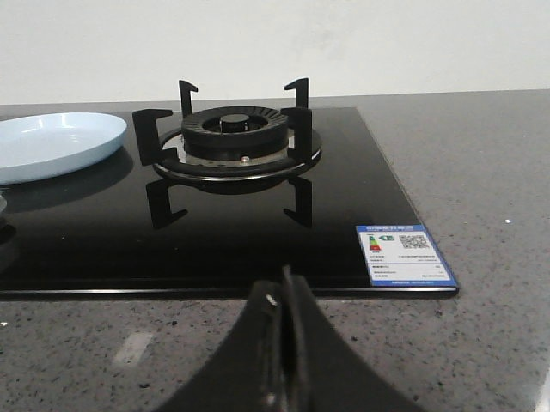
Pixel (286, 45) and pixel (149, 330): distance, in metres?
0.552 metres
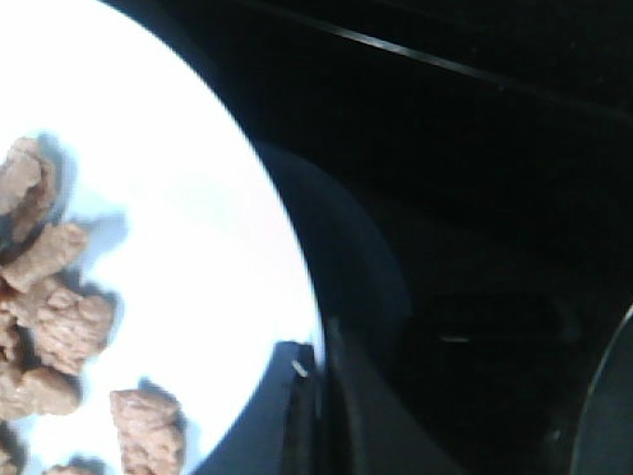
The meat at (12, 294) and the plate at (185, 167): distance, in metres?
0.054 metres
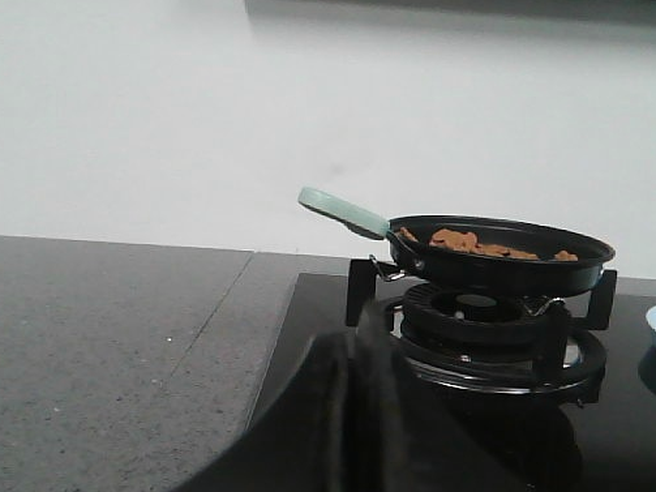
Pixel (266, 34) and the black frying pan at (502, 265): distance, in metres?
0.426 metres
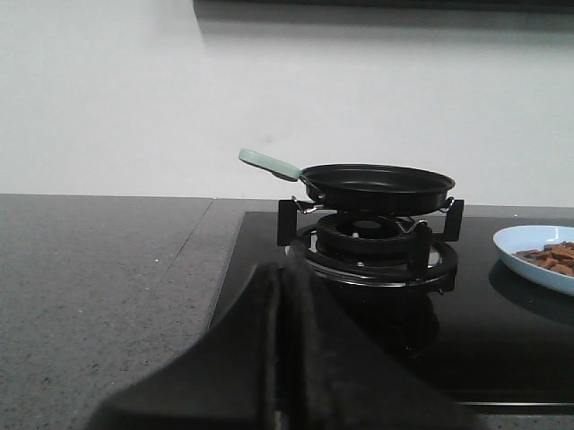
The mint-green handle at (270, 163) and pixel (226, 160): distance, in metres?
0.363 metres
